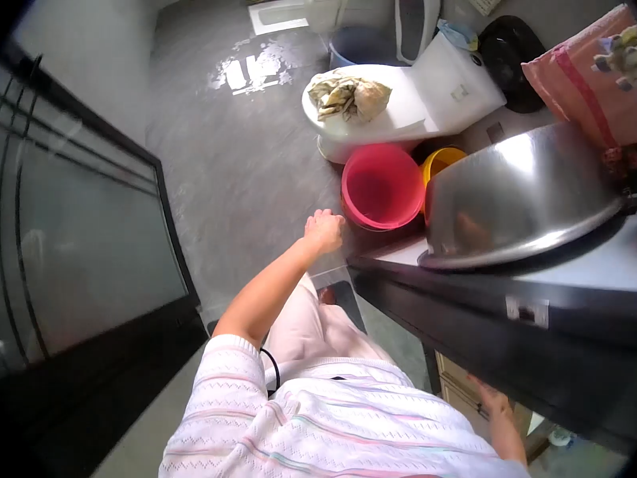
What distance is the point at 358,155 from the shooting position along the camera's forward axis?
885 millimetres

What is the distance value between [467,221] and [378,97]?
1.593 ft

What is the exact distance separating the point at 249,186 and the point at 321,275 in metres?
0.56

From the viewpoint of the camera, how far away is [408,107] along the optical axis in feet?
2.58

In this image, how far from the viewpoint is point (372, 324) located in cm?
126.2

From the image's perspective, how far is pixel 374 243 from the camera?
1.32 m

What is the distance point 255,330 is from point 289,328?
25.9 centimetres

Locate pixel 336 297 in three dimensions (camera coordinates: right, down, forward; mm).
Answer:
(82, 279, 1147)

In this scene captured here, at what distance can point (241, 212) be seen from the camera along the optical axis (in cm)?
115.1

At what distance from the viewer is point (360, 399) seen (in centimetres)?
23.0

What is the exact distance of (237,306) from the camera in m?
0.32

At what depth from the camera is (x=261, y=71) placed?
2025 millimetres

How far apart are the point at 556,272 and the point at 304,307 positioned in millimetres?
568

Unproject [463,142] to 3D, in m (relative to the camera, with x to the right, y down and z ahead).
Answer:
(0.662, -0.445, 0.923)

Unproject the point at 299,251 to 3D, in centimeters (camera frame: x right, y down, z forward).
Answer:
(-3.2, 2.1, 41.2)

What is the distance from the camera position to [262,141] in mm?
1154
